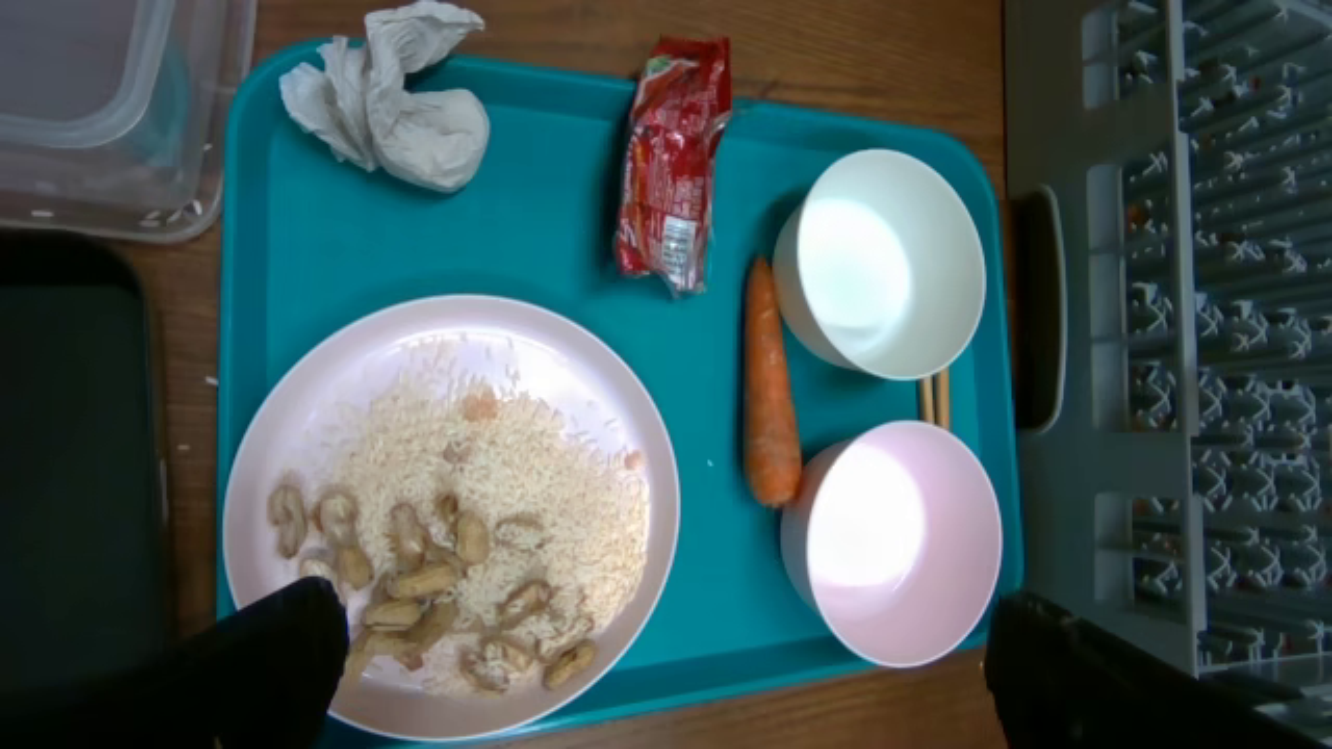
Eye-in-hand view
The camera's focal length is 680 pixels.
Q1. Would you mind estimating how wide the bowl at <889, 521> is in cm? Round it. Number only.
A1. 11

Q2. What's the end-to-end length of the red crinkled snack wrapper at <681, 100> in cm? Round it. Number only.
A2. 12

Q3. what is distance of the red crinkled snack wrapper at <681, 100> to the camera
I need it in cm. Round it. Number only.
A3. 34

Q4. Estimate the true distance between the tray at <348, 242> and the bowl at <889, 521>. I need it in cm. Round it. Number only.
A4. 31

